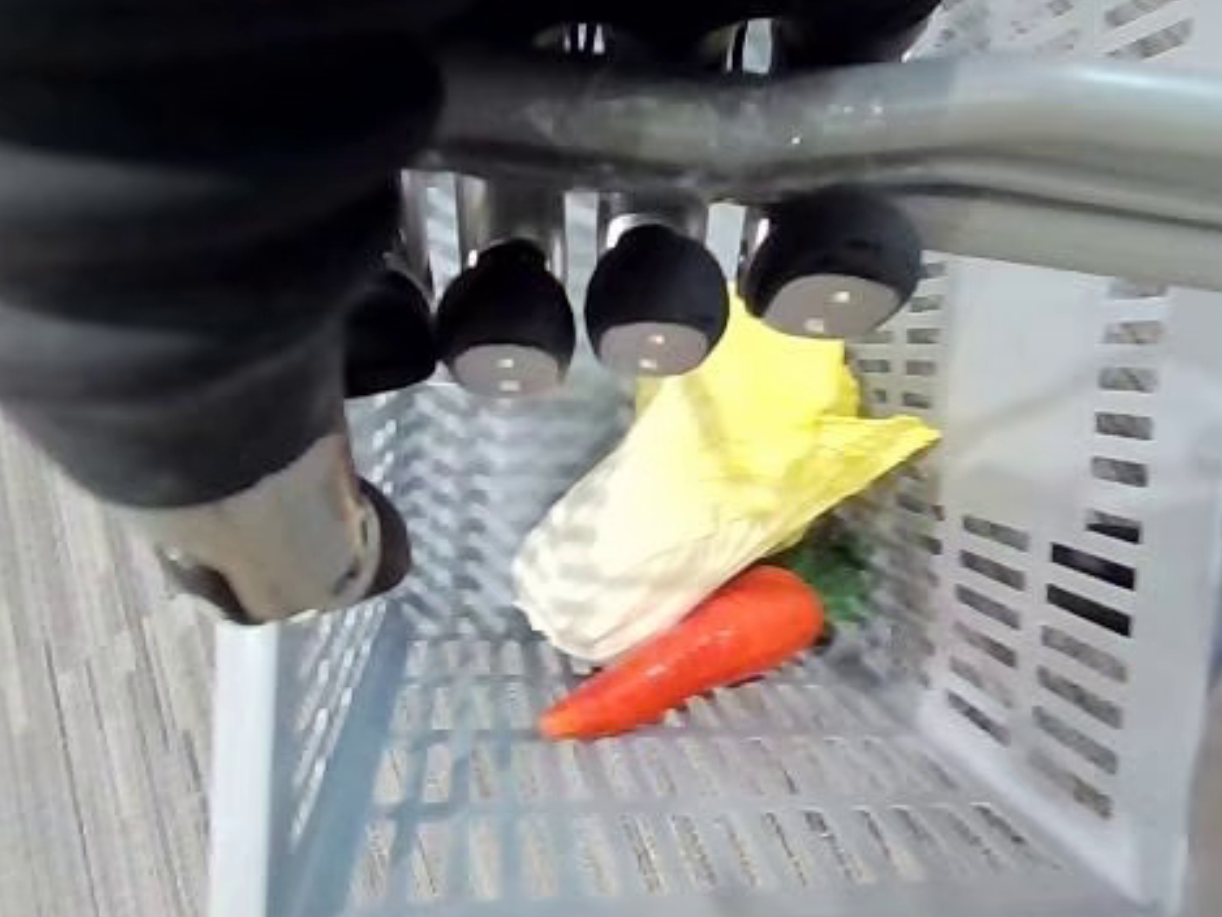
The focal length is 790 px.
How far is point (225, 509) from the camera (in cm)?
7.2
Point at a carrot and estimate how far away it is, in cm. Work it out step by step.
Pixel: (759, 621)
Opposite edges: (568, 739), (809, 588)
Apparent size = √((809 - 568)² + (739 - 588)²) = 284 px
Physical size ≈ 10.9 cm
Distance = focal length × physical size / apparent size = 790 × 10.9 / 284 = 30.3 cm
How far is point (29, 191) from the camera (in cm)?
4.5
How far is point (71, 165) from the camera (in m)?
0.04
